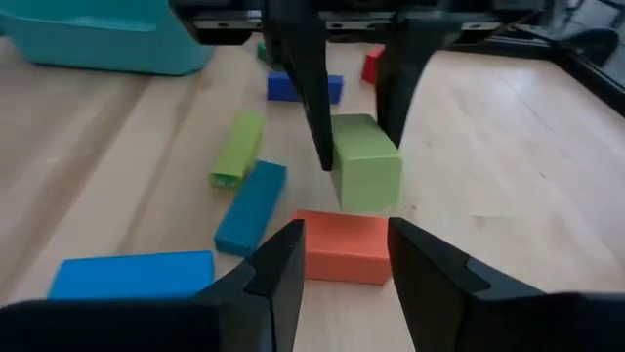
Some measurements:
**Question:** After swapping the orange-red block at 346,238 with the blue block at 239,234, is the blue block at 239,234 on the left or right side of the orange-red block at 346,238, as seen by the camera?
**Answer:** right

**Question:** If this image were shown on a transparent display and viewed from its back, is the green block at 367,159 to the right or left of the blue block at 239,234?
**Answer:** left

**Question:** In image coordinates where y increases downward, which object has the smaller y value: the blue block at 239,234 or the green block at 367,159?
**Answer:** the green block

